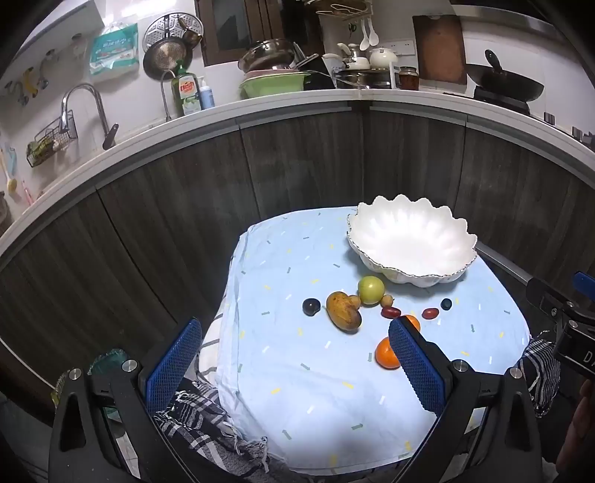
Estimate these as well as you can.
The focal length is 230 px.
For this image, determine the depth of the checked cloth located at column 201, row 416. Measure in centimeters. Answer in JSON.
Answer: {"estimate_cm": 20.6}
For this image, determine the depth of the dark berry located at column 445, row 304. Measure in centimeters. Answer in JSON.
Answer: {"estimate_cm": 32.9}
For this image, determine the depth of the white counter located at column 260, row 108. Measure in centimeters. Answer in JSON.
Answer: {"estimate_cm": 49.9}
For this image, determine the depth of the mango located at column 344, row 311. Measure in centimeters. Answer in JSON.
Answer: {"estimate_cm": 32.5}
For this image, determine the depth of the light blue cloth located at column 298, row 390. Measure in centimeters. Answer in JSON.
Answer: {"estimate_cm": 27.3}
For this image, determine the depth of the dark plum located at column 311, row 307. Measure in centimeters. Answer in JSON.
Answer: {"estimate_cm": 36.9}
